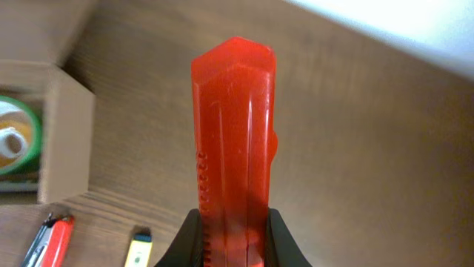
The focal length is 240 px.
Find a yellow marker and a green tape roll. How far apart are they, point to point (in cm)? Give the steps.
Yellow marker: pixel (141, 245), depth ~ 30.8 cm
Green tape roll: pixel (20, 122), depth ~ 29.9 cm
Offset in the image plane ~ 21.6 cm
Depth offset = 30.8 - 29.9 = 0.9 cm
Total distance = sqrt(offset in the image plane**2 + depth offset**2) = sqrt(21.6**2 + 0.9**2) = 21.6 cm
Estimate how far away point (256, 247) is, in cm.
8.3
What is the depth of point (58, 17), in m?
0.339
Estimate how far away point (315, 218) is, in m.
0.372
